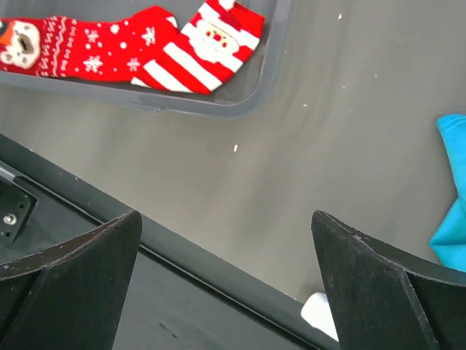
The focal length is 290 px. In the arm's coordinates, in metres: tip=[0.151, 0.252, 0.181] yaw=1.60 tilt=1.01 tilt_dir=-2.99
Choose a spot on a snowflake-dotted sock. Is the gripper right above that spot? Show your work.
Snowflake-dotted sock: pixel (57, 47)
Spot straight below the gripper: (257, 214)
Error right in the picture ≈ -0.250 m
Error up in the picture ≈ 0.209 m
Picture right, in the arm's axes = (cos(yaw), sin(yaw)) = (cos(1.60), sin(1.60)) = (-0.029, 1.000)
Picture up, in the arm's axes = (-sin(yaw), cos(yaw)) = (-1.000, -0.029)
Move = error right × picture right + error up × picture up = -0.250 × (-0.029, 1.000) + 0.209 × (-1.000, -0.029) = (-0.202, -0.256) m
Goal = tip + move = (0.151, 0.252) + (-0.202, -0.256) = (-0.051, -0.004) m
Length of the move = √((-0.202)² + (-0.256)²) = 0.326 m
Lined up (within 0.02 m)? 0.326 ≥ 0.02, so no
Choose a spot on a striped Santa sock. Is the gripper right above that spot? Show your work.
Striped Santa sock: pixel (212, 47)
Spot straight below the gripper: (257, 214)
Error right in the picture ≈ -0.047 m
Error up in the picture ≈ 0.188 m
Picture right, in the arm's axes = (cos(yaw), sin(yaw)) = (cos(1.60), sin(1.60)) = (-0.029, 1.000)
Picture up, in the arm's axes = (-sin(yaw), cos(yaw)) = (-1.000, -0.029)
Move = error right × picture right + error up × picture up = -0.047 × (-0.029, 1.000) + 0.188 × (-1.000, -0.029) = (-0.187, -0.052) m
Goal = tip + move = (0.151, 0.252) + (-0.187, -0.052) = (-0.036, 0.200) m
Length of the move = √((-0.187)² + (-0.052)²) = 0.194 m
Lined up (within 0.02 m)? 0.194 ≥ 0.02, so no
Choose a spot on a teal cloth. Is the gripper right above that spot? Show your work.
Teal cloth: pixel (448, 240)
Spot straight below the gripper: (257, 214)
Error right in the picture ≈ 0.185 m
Error up in the picture ≈ -0.024 m
Picture right, in the arm's axes = (cos(yaw), sin(yaw)) = (cos(1.60), sin(1.60)) = (-0.029, 1.000)
Picture up, in the arm's axes = (-sin(yaw), cos(yaw)) = (-1.000, -0.029)
Move = error right × picture right + error up × picture up = 0.185 × (-0.029, 1.000) + (-0.024) × (-1.000, -0.029) = (0.019, 0.186) m
Goal = tip + move = (0.151, 0.252) + (0.019, 0.186) = (0.170, 0.438) m
Length of the move = √(0.019² + 0.186²) = 0.187 m
Lined up (within 0.02 m)? 0.187 ≥ 0.02, so no
